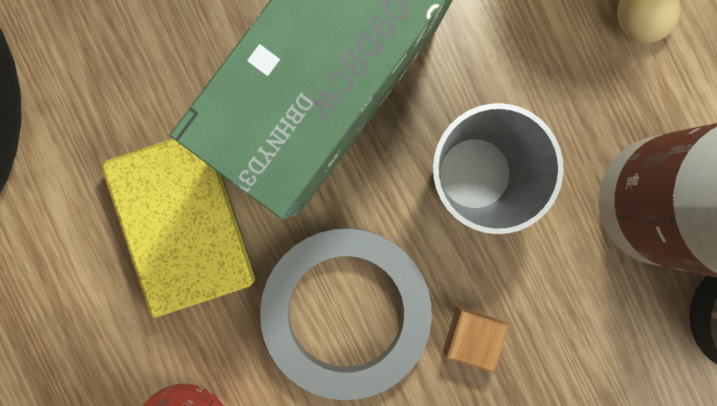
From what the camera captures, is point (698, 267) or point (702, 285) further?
point (702, 285)

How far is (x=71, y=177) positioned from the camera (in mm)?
680

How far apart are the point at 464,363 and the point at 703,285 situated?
17.2 cm

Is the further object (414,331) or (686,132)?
(414,331)

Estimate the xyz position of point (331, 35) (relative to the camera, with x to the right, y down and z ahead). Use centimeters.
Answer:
(-1.3, -8.0, 48.0)

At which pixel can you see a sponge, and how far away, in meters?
[177, 227], 0.647 meters

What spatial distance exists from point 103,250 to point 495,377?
0.28m

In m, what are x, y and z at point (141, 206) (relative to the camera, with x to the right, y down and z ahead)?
(-0.139, 0.002, 0.646)

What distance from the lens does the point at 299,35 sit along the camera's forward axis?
1.575ft

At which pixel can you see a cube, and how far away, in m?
(475, 339), 0.652 m

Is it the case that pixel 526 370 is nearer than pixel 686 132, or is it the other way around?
pixel 686 132

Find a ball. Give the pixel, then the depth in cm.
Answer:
[648,19], 64.8 cm

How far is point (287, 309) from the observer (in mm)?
658

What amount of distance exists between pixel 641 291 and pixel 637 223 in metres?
0.10

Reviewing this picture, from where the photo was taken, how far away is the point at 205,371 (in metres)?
0.68

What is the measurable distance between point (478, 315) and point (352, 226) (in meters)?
0.10

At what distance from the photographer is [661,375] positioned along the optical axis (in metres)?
0.69

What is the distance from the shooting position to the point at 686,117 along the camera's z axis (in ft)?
2.25

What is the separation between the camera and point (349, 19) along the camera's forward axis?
0.48 meters

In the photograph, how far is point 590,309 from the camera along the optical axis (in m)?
0.69
